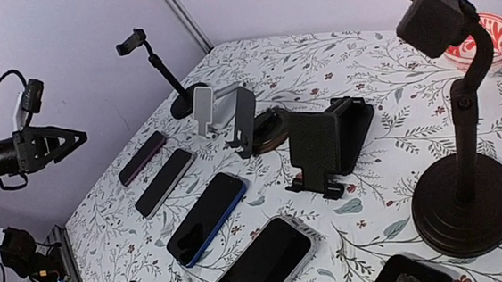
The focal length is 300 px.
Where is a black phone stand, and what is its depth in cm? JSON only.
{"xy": [327, 138], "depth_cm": 33.1}
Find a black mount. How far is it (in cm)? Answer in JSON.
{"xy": [466, 196], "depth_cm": 23.1}
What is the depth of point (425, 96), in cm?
36.5
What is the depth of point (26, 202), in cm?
65.7
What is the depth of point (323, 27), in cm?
62.3
